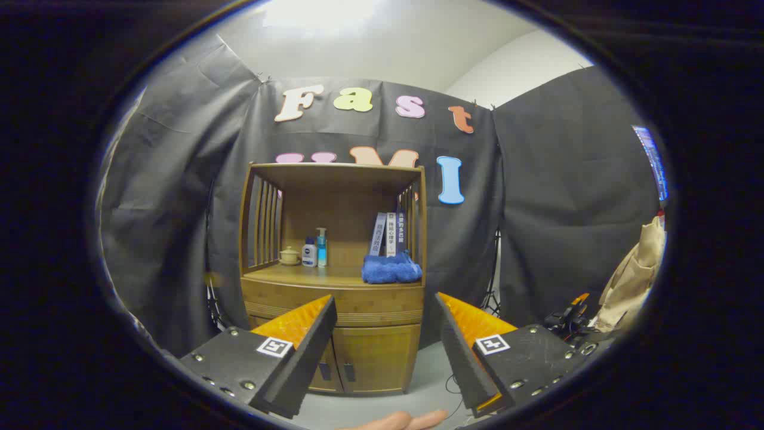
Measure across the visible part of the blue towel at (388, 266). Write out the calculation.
Physical size ≈ 17.4 cm
Endpoints: (362, 268), (419, 265)
Size in the image = sqrt((419 - 362)^2 + (268 - 265)^2) = 57 px
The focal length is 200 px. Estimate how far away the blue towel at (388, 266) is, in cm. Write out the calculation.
Depth = focal length * physical size / size in the image = 200 * 17.4 / 57 = 61.1 cm
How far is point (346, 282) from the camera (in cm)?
55.7
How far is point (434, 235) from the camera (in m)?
1.091
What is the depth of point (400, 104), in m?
1.034
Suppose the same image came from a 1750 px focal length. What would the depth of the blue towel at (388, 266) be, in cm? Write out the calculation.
Depth = focal length * physical size / size in the image = 1750 * 17.4 / 57 = 534.2 cm
